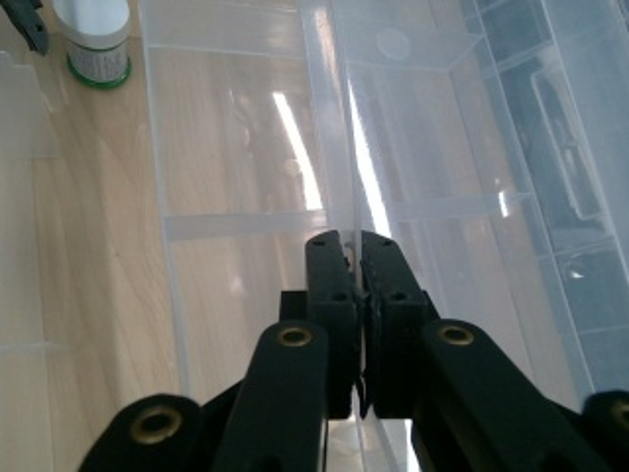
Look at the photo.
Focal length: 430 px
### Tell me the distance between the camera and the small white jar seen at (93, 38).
24.7 centimetres

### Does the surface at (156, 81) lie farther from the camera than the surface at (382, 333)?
Yes

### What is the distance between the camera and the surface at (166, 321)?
26.7 centimetres

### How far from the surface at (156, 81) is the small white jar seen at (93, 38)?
6.2 centimetres

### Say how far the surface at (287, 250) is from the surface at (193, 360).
9.8 centimetres

